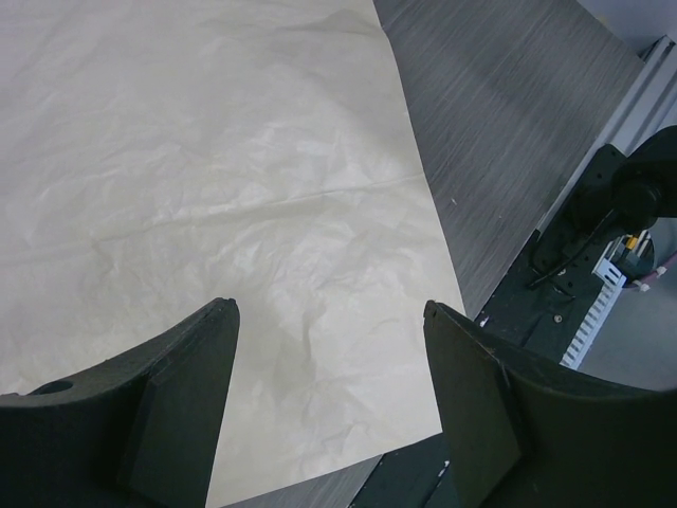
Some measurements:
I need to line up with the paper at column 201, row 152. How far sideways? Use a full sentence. Measured sideways from the fingers, the position of the paper at column 201, row 152 is 13.4 centimeters left.
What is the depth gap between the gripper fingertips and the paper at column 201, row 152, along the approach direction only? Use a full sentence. Moving straight along its axis, the tool tip reaches the level of the paper at column 201, row 152 after 26.7 centimeters.
